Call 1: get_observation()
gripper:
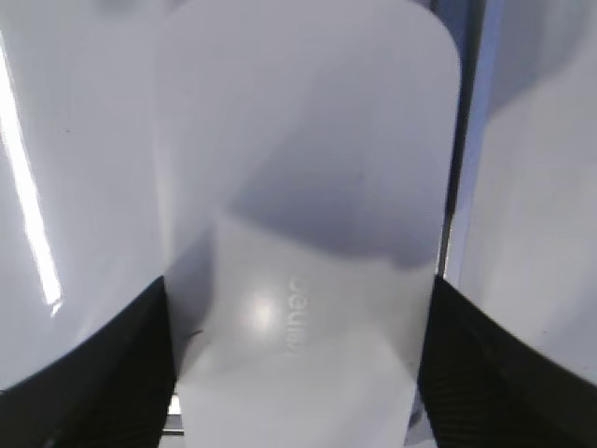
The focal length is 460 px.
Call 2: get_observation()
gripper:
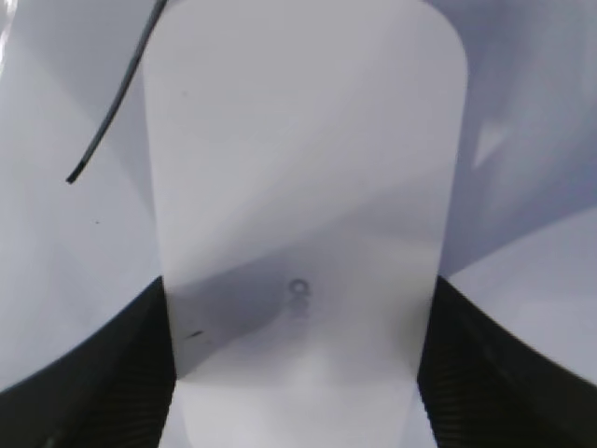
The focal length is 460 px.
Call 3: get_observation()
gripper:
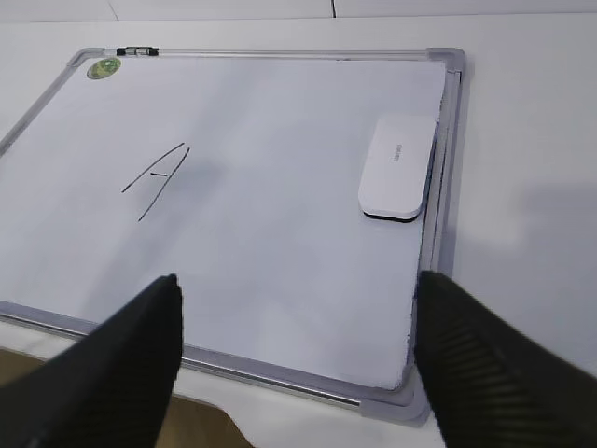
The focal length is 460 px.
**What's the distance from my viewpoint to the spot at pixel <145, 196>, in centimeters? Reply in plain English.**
It's roughly 52.9 cm from the lens.

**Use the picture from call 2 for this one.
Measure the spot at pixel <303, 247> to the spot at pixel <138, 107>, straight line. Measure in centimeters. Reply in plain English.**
~7.2 cm

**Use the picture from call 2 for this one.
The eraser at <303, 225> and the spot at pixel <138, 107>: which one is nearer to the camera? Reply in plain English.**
The eraser at <303, 225>, it seems.

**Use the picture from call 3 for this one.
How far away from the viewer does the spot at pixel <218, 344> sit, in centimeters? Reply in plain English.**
It's 39.9 cm away.

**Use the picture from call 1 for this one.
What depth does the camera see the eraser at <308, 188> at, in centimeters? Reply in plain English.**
9.2 cm.

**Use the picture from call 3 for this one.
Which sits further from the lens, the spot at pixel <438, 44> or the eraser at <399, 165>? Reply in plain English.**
My answer is the spot at pixel <438, 44>.

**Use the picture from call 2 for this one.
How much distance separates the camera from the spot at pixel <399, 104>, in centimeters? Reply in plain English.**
It's 8.7 cm away.

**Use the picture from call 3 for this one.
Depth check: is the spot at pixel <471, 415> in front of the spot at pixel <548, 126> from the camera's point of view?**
Yes

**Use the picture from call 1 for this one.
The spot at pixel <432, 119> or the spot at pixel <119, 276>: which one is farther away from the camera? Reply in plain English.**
The spot at pixel <119, 276> is the more distant one.

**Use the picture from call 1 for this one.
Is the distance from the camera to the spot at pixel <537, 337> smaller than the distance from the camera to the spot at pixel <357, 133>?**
No

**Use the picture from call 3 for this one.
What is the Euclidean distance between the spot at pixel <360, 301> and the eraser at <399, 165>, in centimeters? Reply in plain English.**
It's about 14.1 cm.

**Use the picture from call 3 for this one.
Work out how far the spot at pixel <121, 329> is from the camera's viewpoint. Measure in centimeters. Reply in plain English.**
Depth: 8.9 cm.

